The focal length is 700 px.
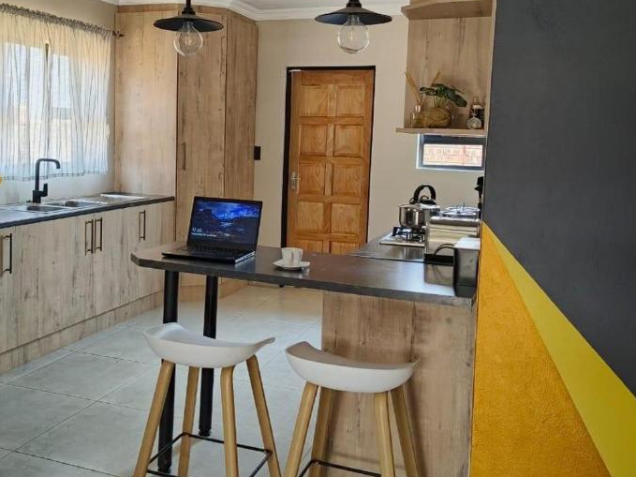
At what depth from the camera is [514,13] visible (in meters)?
2.07

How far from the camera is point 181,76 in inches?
217

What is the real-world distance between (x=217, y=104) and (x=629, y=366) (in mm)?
4300

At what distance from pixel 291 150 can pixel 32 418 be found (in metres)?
3.73

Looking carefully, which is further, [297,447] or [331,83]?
[331,83]

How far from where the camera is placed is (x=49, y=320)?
4.28 m

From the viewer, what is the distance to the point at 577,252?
2.09 metres

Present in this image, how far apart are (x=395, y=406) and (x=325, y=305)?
461 mm

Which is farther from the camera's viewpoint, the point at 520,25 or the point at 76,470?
the point at 76,470

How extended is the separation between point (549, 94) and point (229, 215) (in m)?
1.31

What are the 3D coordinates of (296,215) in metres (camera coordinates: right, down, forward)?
(-0.21, -0.22, 6.56)

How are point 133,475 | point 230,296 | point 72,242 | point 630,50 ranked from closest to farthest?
point 630,50
point 133,475
point 72,242
point 230,296

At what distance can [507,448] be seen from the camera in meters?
2.23

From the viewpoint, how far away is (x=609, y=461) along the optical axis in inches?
83.6

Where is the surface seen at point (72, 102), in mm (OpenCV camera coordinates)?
(-1876, -1037, 5139)

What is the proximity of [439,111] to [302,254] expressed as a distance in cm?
86

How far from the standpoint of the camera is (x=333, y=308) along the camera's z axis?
107 inches

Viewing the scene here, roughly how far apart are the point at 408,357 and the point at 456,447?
0.37 metres

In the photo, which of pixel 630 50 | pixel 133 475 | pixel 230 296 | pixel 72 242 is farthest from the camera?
pixel 230 296

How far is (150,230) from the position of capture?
5.32m

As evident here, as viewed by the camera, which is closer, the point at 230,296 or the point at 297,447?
the point at 297,447

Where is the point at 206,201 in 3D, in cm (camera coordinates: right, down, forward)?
(-46, -15, 285)

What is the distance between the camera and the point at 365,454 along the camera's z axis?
2782 millimetres
